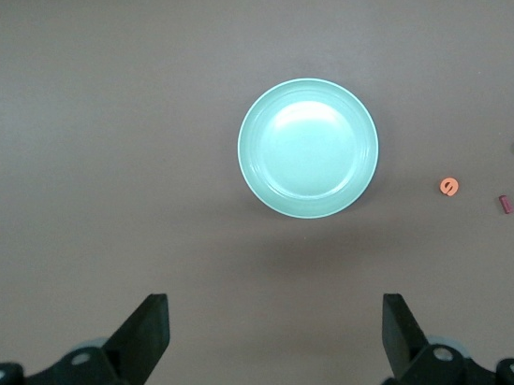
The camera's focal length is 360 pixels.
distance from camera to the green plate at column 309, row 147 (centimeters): 53
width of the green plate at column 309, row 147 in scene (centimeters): 20
